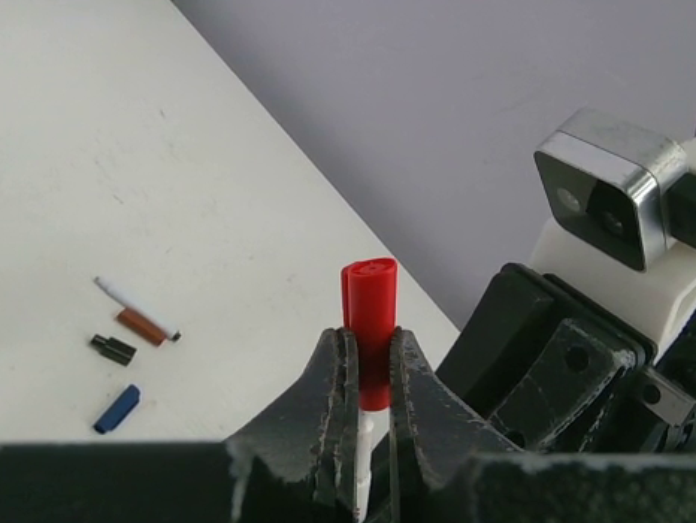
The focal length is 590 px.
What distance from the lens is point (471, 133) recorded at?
2.327ft

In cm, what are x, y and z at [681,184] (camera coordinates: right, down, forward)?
(9.7, -2.2, 16.5)

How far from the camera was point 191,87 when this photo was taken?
0.734 m

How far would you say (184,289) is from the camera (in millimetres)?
549

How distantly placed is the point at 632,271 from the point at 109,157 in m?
0.530

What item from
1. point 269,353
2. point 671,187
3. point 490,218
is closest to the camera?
point 671,187

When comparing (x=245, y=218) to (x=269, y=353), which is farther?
(x=245, y=218)

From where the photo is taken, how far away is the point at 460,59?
2.250 feet

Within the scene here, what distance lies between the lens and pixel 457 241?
765 mm

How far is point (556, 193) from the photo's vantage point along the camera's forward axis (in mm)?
188

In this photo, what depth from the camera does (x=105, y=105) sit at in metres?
0.627

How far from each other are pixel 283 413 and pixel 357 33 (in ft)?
2.367

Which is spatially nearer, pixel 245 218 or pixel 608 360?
pixel 608 360

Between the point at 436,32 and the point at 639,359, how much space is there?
0.595 metres

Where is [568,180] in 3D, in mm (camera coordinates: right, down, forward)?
(69, -25, 179)

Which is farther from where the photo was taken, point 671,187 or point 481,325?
point 481,325

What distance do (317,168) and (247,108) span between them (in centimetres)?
11.9

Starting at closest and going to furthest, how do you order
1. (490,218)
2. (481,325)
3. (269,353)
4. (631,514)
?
(631,514) → (481,325) → (269,353) → (490,218)

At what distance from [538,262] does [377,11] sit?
1.942ft

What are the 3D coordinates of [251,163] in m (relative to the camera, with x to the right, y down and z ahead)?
(-0.115, -0.118, 0.715)

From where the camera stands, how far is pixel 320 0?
754 millimetres

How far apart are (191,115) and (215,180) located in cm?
9.7

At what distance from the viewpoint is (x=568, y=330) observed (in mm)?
179
